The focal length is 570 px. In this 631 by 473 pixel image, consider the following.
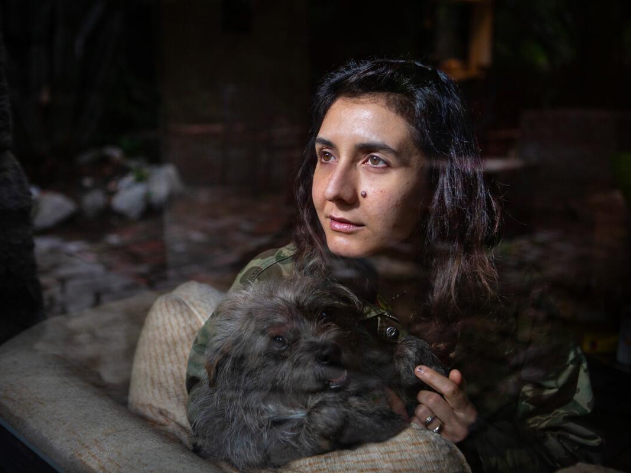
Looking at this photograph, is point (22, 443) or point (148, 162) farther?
point (148, 162)

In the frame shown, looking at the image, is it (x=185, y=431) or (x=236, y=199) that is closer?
(x=185, y=431)

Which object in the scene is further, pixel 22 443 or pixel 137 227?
pixel 137 227

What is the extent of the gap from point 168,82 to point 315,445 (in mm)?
2826

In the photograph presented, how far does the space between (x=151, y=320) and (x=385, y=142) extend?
93 centimetres

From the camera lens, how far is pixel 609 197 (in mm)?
3667

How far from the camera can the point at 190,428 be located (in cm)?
136

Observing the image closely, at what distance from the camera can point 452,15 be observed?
2006 mm

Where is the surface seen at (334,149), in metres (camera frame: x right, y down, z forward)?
(0.04, -0.17, 1.14)

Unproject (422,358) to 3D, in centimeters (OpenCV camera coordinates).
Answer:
(21, 24, 112)

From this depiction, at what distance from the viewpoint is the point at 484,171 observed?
1.21 metres

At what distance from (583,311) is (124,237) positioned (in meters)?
2.54

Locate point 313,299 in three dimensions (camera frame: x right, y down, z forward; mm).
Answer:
(-3, 124, 1124)

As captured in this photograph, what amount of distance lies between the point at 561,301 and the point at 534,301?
5.24ft

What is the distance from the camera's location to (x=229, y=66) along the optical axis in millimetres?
2528

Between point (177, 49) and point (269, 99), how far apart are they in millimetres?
1071

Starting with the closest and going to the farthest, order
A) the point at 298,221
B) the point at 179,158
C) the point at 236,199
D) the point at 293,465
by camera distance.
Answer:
the point at 293,465 < the point at 298,221 < the point at 236,199 < the point at 179,158

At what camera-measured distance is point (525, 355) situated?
1381 millimetres

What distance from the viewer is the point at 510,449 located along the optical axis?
1264mm

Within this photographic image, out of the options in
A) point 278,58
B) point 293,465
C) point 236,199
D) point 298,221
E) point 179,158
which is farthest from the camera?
point 179,158

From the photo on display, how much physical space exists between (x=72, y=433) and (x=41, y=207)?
6.84ft

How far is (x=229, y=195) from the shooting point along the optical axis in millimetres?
2714

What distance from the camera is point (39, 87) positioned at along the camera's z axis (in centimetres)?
321
